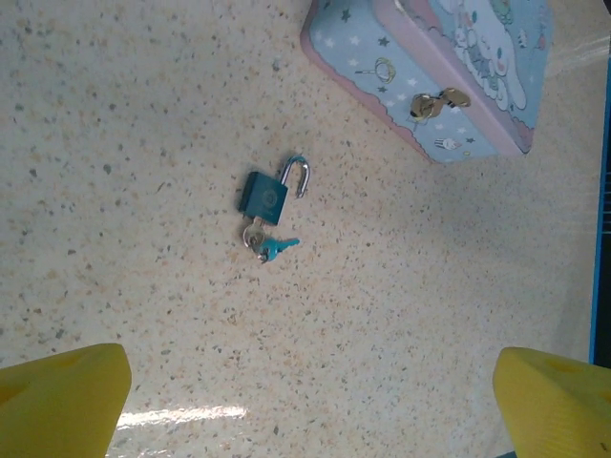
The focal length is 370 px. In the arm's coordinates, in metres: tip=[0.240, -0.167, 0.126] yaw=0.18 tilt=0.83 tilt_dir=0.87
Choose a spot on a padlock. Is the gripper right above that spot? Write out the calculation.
Padlock: at (263, 196)
Where the gripper would land: (160, 301)
Gap right in the image ≈ 0.054 m
Gap up in the image ≈ 0.054 m
Image right, in the arm's axes = (cos(yaw), sin(yaw)) = (cos(0.18), sin(0.18)) = (0.984, 0.179)
Image up, in the arm's axes = (-sin(yaw), cos(yaw)) = (-0.179, 0.984)
Move = gap right · image right + gap up · image up = 0.054 · (0.984, 0.179) + 0.054 · (-0.179, 0.984) = (0.043, 0.063) m
New position = tip + move = (0.240, -0.167) + (0.043, 0.063) = (0.283, -0.104) m
Distance to move = √(0.043² + 0.063²) = 0.076 m
Lined up (within 0.02 m)? 0.076 ≥ 0.02, so no
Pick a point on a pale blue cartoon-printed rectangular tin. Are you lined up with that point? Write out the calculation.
Pale blue cartoon-printed rectangular tin: at (393, 52)
Where the gripper would land: (160, 301)
Gap right in the image ≈ 0.110 m
Gap up in the image ≈ 0.136 m
Image right, in the arm's axes = (cos(yaw), sin(yaw)) = (cos(0.18), sin(0.18)) = (0.984, 0.179)
Image up, in the arm's axes = (-sin(yaw), cos(yaw)) = (-0.179, 0.984)
Move = gap right · image right + gap up · image up = 0.110 · (0.984, 0.179) + 0.136 · (-0.179, 0.984) = (0.084, 0.154) m
New position = tip + move = (0.240, -0.167) + (0.084, 0.154) = (0.324, -0.013) m
Distance to move = √(0.084² + 0.154²) = 0.175 m
Lined up (within 0.02 m)? 0.175 ≥ 0.02, so no
